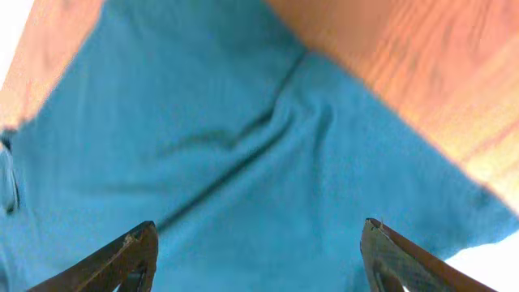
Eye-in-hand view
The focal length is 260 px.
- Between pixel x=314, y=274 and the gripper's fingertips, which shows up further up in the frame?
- The gripper's fingertips
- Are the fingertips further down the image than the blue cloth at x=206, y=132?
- Yes
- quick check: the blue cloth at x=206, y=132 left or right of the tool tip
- Left
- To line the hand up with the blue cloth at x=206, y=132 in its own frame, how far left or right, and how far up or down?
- 58 mm left, 39 mm down
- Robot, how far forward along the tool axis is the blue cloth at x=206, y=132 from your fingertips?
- Approximately 203 mm
